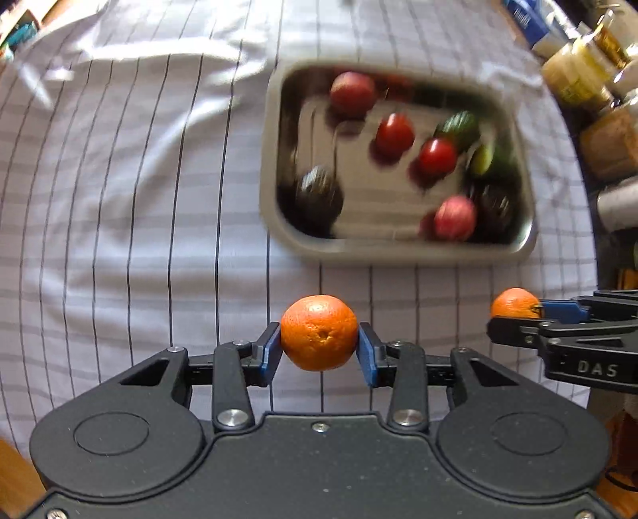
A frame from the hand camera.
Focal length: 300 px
Need depth of the checked tablecloth at 120,179 from the camera. Give it in mm. Return JSON.
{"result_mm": 224}

Which sits closer to the camera, the orange mandarin at 319,332 or the steel tray at 275,167, in this frame? Return JSON.
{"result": "orange mandarin"}

Between the point at 378,119 and the point at 290,342, which is nearer the lens? Return JSON.
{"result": "point at 290,342"}

Work out how far the point at 487,142 is from the camera's viewpoint. Give it in mm. Return JSON.
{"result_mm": 268}

In three-dimensional space, how far apart are the orange mandarin at 319,332 and the steel tray at 275,167? Give it in mm. Return JSON.
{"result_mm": 129}

How much distance separates the camera from the point at 518,371? Give it in mm. Return JSON.
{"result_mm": 247}

What's the camera's distance to the point at 197,192? Give it in mm. Return JSON.
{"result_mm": 232}

Please report the distance between the lens and the point at 357,92. Give it in mm. Return JSON.
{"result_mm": 222}

